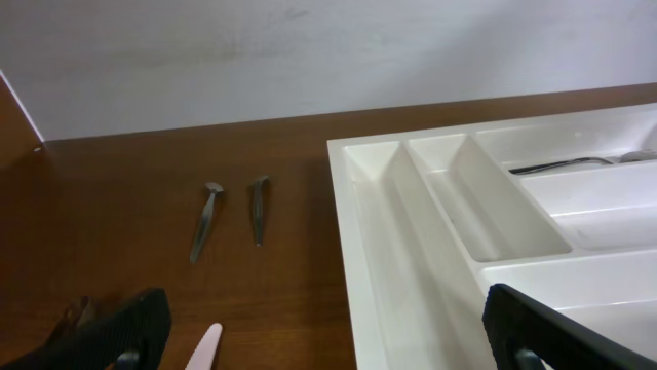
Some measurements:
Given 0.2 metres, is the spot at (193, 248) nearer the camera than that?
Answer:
no
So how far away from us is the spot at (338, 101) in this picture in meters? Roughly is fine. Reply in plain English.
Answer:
Estimated at 0.60 metres.
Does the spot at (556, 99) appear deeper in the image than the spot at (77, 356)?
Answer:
yes
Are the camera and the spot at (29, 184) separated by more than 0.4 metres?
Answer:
yes
